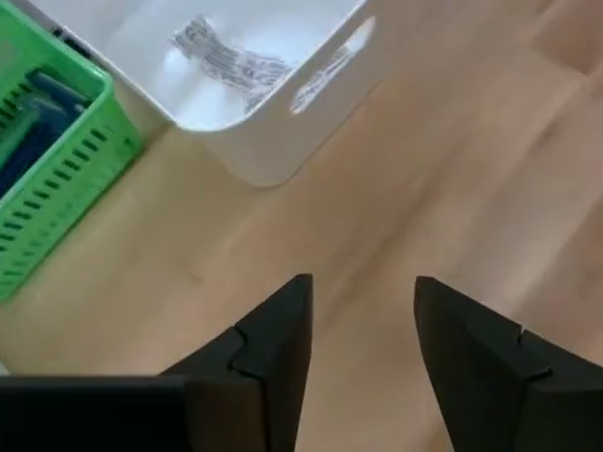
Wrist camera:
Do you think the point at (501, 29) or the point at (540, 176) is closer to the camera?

The point at (540, 176)

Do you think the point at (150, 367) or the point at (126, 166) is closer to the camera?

The point at (150, 367)

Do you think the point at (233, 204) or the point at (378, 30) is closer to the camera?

The point at (378, 30)

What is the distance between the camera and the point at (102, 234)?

About 25 centimeters

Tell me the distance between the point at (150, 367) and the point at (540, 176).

About 23 centimeters

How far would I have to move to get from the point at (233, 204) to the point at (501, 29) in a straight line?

About 20 centimeters

